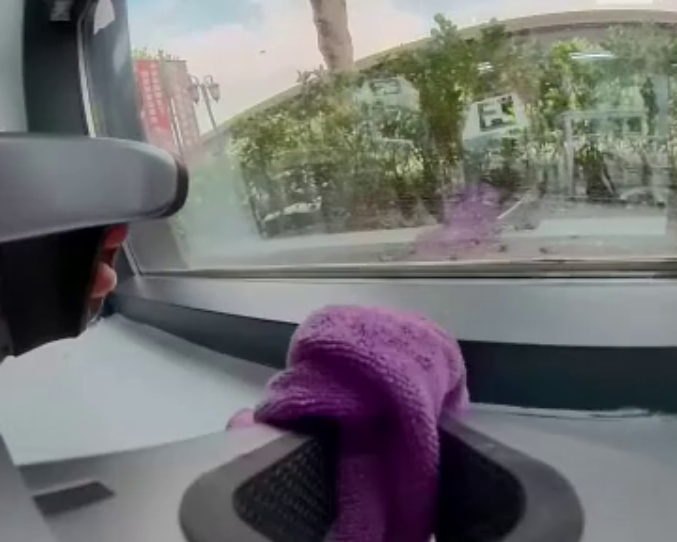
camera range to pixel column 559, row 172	13.9 cm.
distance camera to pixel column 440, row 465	7.6 cm.
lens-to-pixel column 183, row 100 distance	30.5 cm.
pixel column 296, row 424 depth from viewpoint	8.2 cm.
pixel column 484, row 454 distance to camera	6.0 cm.
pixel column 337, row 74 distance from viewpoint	19.5 cm.
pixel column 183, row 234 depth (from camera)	40.9 cm.
